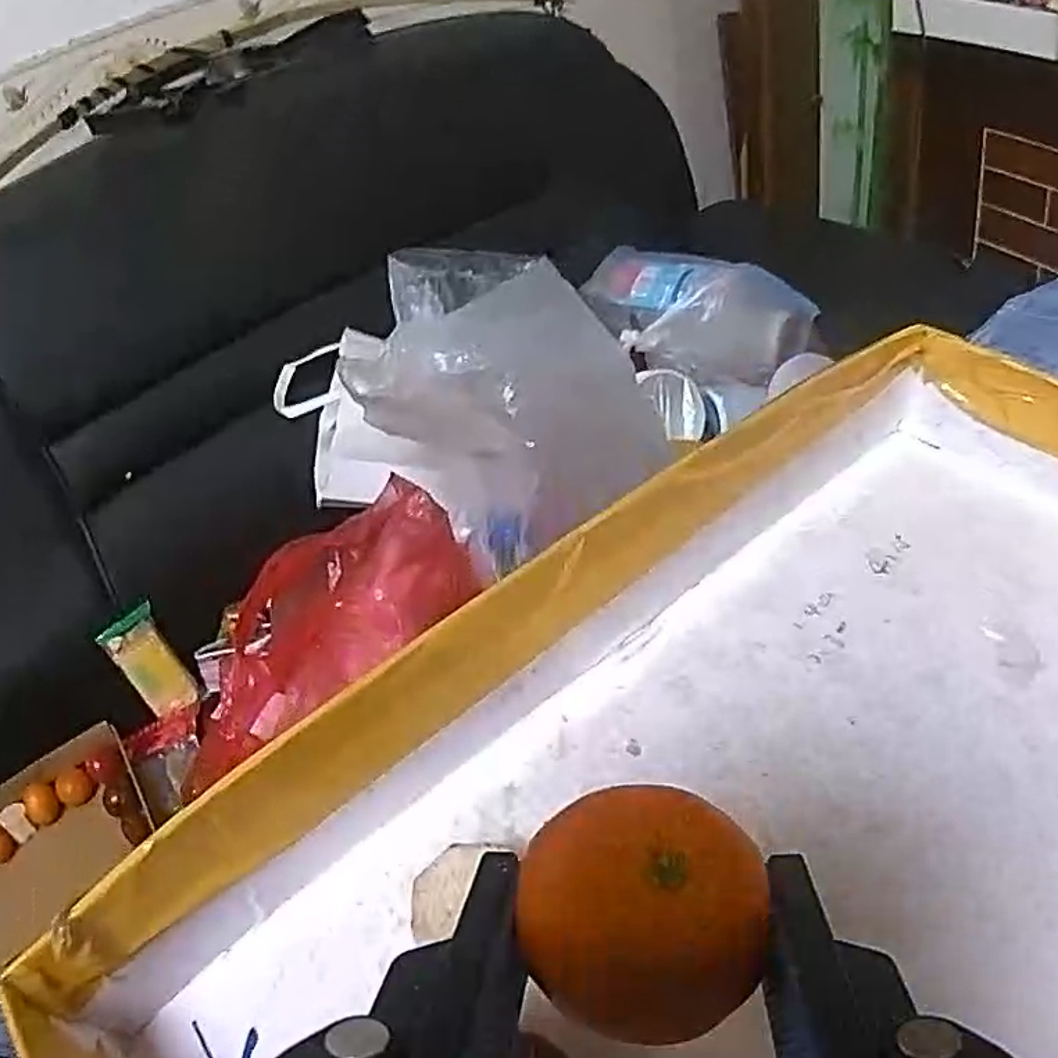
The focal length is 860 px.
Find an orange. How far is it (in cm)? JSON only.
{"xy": [639, 917], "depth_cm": 9.7}
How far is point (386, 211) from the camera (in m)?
0.767
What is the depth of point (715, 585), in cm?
23.4
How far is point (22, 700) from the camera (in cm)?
60.6
